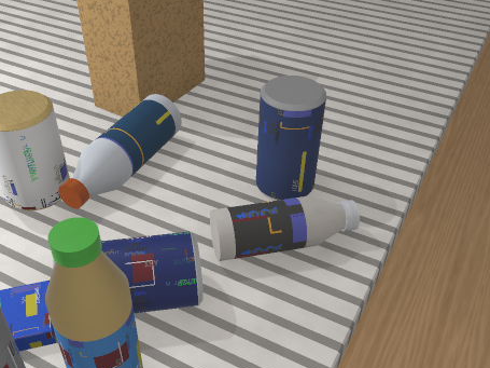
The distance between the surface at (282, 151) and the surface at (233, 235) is 11.0 centimeters.
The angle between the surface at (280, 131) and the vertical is 0°.
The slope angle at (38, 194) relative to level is 90°.
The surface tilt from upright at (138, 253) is 81°.
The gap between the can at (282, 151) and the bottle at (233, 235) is 3.2 centimeters.
